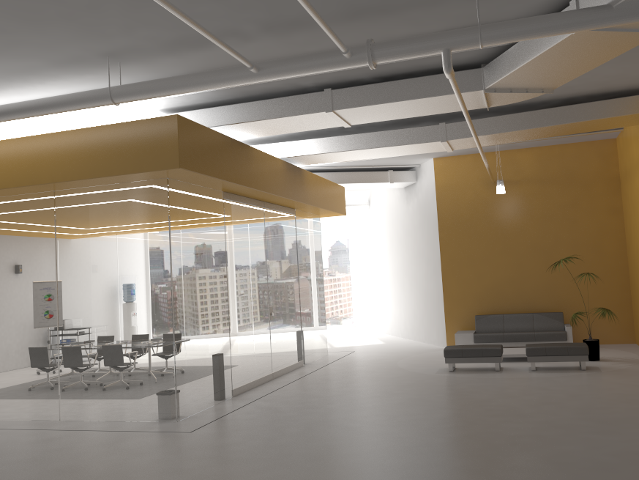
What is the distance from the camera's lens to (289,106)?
9.21m

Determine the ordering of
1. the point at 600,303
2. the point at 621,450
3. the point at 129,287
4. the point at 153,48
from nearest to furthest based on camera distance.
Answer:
1. the point at 621,450
2. the point at 153,48
3. the point at 129,287
4. the point at 600,303

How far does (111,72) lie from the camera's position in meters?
8.07

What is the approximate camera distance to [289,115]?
920 centimetres

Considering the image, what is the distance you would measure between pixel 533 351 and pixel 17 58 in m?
9.00

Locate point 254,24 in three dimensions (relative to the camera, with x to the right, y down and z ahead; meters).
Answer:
(-0.69, -2.28, 6.82)

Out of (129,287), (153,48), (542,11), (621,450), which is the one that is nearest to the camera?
(621,450)

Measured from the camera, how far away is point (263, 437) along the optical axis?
758cm

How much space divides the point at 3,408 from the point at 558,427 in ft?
25.1

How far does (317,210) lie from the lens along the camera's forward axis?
14.3 meters

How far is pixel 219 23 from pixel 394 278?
12.9 meters

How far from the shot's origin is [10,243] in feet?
31.6

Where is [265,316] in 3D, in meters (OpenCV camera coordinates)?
(-0.99, 1.38, 11.86)

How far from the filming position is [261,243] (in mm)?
11930

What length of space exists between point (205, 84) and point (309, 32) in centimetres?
129

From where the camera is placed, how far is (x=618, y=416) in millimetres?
7567

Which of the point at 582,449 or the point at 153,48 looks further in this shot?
the point at 153,48

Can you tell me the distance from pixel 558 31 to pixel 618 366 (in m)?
7.11

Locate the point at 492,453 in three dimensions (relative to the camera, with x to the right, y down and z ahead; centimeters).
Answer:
(169, 208, 638)

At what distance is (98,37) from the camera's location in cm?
692

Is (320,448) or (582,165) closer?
(320,448)

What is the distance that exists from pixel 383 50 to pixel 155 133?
3367mm

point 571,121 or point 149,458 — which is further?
point 571,121
